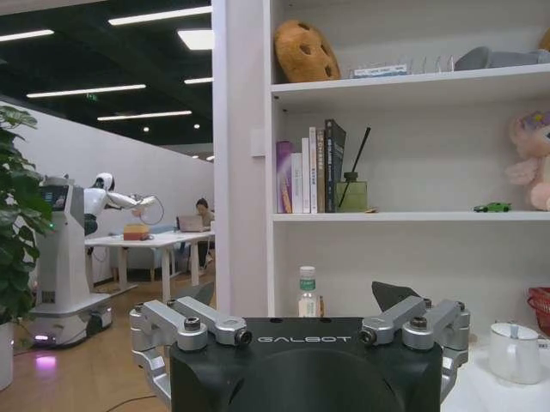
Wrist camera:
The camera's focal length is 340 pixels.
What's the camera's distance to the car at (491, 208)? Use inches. Depth: 32.1 in.
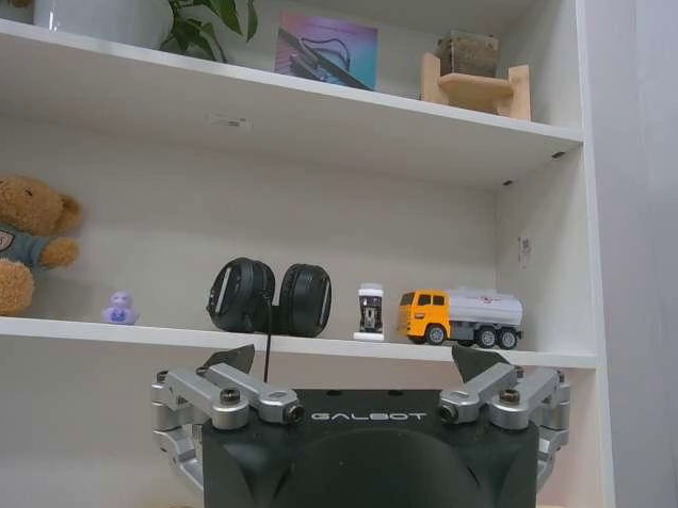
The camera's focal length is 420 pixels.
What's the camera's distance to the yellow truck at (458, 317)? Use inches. Depth: 26.2 in.
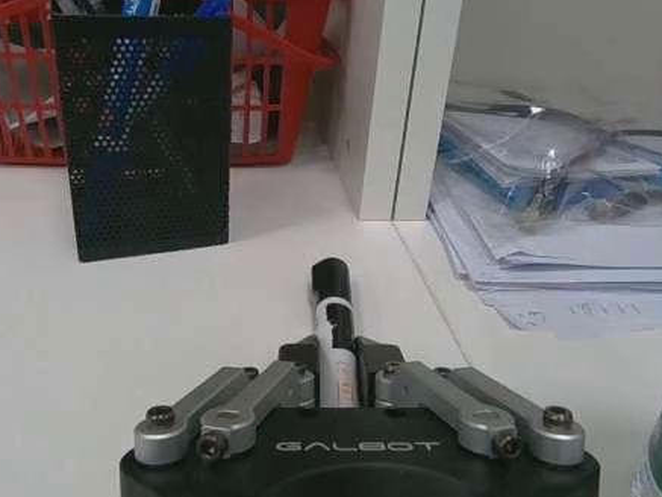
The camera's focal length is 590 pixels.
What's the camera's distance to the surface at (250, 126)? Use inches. Depth: 14.8 in.
